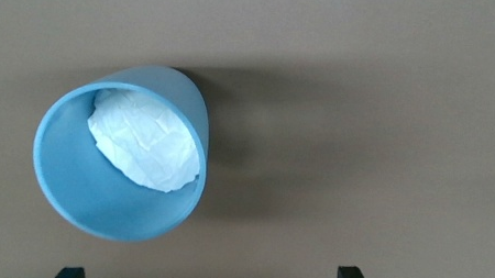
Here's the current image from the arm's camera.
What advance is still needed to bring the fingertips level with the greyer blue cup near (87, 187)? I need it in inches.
2.5
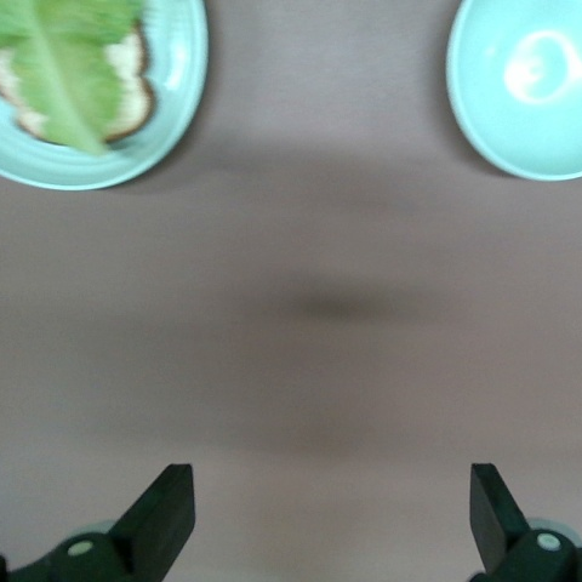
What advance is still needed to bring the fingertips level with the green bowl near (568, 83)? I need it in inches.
6.2
